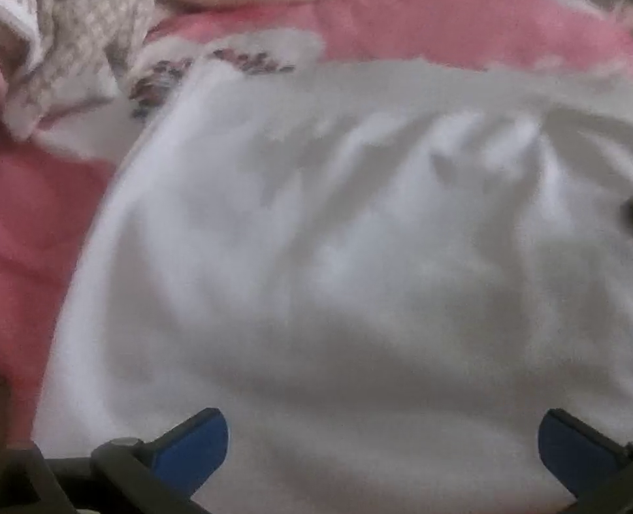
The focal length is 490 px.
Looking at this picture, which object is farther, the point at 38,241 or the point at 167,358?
the point at 38,241

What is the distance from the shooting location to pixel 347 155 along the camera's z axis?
25.3 centimetres

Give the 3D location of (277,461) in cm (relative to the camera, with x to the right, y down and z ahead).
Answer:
(-1.4, 6.9, 15.4)

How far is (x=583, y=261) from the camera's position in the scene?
7.55 inches

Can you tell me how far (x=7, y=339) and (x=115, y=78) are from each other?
8.51 inches

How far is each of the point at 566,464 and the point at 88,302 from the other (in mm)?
180

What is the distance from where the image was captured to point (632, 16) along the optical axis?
1254 millimetres

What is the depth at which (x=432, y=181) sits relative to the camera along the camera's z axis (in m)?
0.237

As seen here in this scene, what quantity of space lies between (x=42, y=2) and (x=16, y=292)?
0.669ft

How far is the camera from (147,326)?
18.1 cm

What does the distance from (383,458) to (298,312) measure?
6.4cm

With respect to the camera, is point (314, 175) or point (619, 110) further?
point (619, 110)

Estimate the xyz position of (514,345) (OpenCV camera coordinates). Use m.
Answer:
(0.075, 0.034, 0.173)

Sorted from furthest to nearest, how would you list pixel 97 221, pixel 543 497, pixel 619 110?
pixel 619 110
pixel 97 221
pixel 543 497

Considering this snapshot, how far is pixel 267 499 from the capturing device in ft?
0.484

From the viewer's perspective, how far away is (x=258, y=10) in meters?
0.449

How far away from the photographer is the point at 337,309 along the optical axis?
7.38 inches
